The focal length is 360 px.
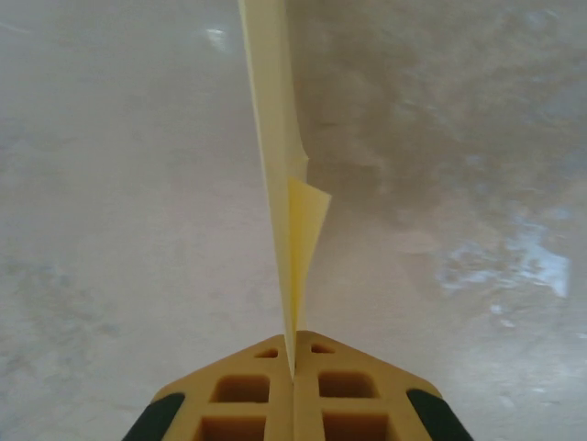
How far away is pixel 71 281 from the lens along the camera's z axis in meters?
0.270

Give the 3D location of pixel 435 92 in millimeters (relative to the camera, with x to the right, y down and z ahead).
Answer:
(53, -45, 129)

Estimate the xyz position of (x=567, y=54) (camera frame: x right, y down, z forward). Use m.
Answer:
(0.086, -0.050, 0.109)

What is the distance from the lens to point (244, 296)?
7.48 inches

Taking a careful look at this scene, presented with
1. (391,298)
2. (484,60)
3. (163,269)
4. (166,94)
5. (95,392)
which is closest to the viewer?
(484,60)

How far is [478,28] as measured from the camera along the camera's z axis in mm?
119

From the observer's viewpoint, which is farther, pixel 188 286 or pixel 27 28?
pixel 27 28

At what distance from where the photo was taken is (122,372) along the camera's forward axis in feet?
0.854

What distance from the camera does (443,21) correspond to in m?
0.123

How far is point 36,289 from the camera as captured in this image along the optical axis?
0.299 m

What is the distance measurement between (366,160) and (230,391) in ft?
0.338

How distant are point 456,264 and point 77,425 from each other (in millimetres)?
346

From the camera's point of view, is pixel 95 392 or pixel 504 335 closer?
pixel 504 335

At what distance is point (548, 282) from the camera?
12.3 cm

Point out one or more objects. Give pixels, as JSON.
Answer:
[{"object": "paper", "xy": [275, 138]}]

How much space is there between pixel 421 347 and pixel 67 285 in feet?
0.851

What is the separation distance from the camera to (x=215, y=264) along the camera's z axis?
0.640 feet

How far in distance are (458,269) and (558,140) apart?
2.16 inches
